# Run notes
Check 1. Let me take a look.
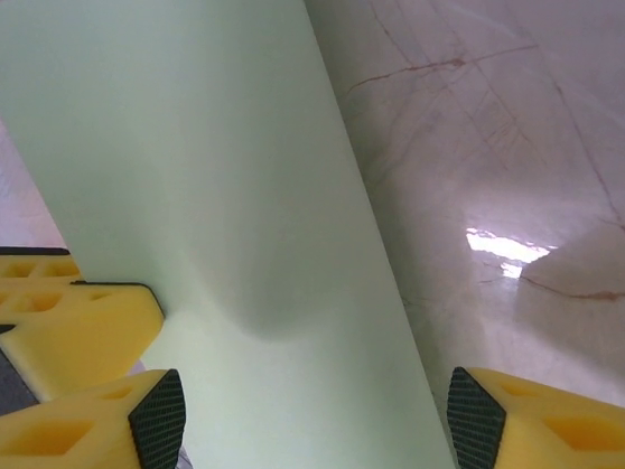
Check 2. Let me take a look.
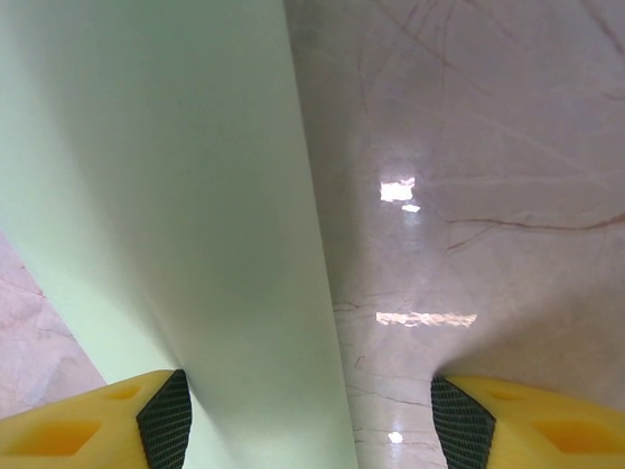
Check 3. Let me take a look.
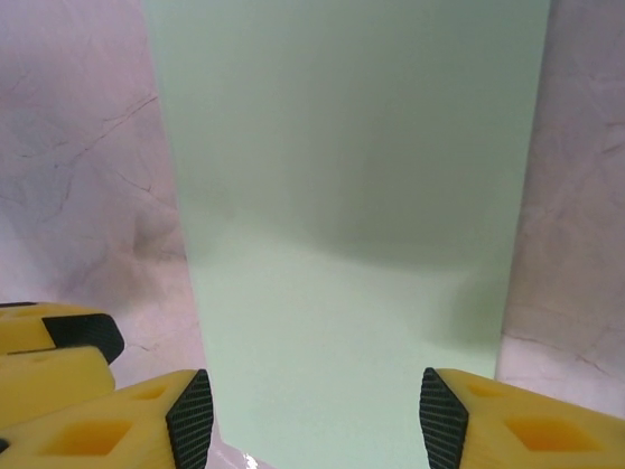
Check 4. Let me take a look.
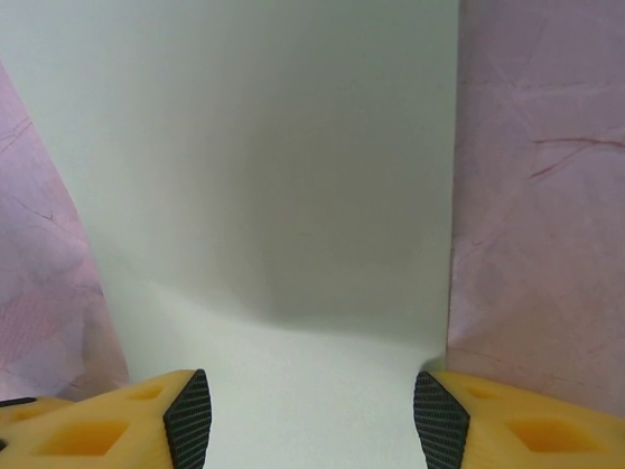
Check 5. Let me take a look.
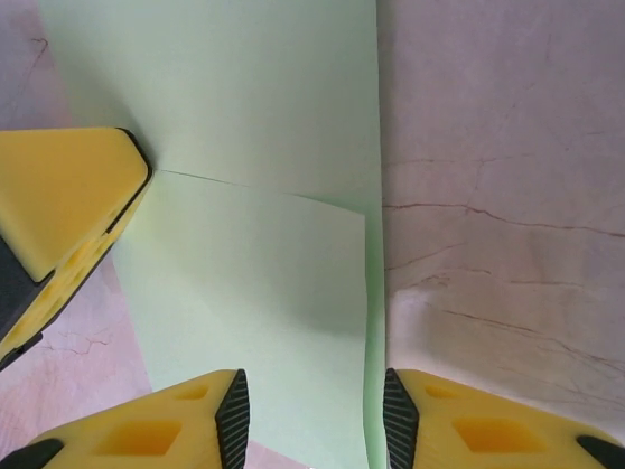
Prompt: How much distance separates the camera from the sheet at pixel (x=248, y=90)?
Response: About 95mm.

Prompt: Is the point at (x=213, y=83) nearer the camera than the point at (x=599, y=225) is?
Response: No.

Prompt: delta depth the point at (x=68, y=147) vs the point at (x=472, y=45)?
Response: About 31mm.

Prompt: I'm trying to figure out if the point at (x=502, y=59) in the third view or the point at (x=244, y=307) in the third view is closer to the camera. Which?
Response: The point at (x=502, y=59) in the third view.

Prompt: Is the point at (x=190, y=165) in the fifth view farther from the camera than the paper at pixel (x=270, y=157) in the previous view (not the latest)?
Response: Yes.

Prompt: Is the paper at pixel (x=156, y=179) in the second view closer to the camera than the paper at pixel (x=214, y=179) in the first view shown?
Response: Yes.

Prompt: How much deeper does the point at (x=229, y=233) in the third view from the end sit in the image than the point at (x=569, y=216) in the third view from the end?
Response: About 48mm.

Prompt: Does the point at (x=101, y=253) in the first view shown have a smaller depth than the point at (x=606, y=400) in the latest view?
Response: No.

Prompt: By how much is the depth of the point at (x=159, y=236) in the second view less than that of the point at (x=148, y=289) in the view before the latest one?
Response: 32mm.

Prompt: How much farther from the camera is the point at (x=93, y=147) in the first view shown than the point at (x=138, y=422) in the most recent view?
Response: 36mm.

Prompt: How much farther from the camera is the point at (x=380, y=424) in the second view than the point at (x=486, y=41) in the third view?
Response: 26mm.

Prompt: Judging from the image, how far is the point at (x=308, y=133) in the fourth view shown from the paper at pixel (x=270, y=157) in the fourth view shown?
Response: About 10mm.

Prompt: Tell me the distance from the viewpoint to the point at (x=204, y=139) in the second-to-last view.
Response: About 90mm.

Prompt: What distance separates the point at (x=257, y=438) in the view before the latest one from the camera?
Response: About 128mm.

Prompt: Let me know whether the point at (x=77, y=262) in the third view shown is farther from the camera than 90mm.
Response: Yes.

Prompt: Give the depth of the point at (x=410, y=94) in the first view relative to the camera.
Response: About 94mm.

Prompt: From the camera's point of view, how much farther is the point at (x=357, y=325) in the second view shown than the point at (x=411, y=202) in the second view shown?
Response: About 21mm.

